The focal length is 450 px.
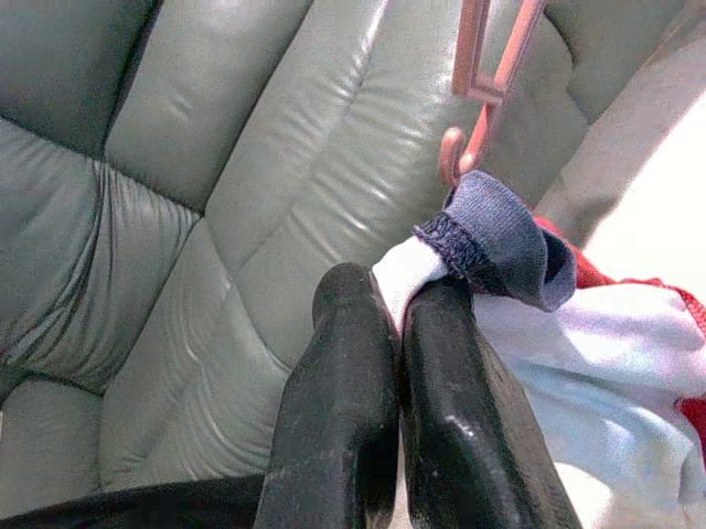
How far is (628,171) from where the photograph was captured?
0.75m

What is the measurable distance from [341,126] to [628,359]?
22.62 inches

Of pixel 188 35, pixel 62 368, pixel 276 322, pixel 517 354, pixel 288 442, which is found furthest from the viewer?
pixel 62 368

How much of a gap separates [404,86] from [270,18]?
16.82 inches

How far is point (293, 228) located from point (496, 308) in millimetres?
552

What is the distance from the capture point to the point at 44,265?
34.21 inches

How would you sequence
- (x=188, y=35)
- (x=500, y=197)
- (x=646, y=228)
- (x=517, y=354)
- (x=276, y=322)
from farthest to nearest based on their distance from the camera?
(x=188, y=35) → (x=646, y=228) → (x=276, y=322) → (x=517, y=354) → (x=500, y=197)

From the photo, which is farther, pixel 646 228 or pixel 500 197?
pixel 646 228

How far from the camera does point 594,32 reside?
0.55 m

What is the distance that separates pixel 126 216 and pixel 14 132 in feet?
0.80

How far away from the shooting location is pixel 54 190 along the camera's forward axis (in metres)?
0.86

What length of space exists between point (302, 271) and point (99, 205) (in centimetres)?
56.4

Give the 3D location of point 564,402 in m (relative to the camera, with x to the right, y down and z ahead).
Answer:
(0.051, 0.034, 0.107)

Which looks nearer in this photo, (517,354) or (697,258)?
(517,354)

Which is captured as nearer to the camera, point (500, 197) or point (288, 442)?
point (288, 442)

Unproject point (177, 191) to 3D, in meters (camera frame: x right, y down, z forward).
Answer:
(-0.373, -0.154, 0.921)

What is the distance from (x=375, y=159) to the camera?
549 millimetres

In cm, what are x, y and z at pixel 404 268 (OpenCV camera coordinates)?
(0.9, 0.1, 8.2)

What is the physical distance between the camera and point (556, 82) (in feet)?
1.80

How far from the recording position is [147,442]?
2.587 ft

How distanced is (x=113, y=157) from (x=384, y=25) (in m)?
0.62

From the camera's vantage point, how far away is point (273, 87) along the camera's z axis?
32.44 inches

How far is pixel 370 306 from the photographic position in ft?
0.25
